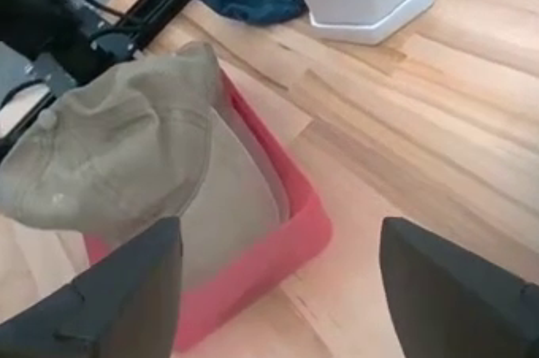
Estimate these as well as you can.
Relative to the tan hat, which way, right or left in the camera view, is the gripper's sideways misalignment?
right
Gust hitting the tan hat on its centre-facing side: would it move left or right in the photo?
left
